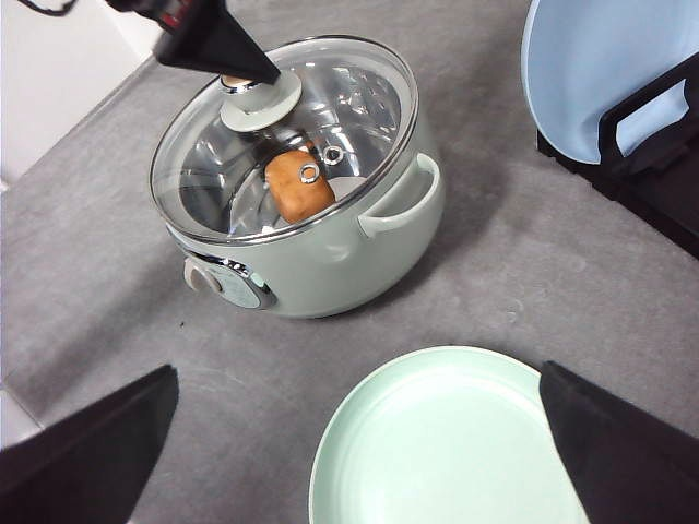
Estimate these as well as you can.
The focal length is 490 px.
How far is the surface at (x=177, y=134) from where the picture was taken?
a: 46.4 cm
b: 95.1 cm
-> a
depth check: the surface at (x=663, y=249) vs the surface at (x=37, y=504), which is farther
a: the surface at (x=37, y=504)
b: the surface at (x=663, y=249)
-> b
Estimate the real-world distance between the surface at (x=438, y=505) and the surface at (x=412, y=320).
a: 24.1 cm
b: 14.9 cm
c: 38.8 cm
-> b
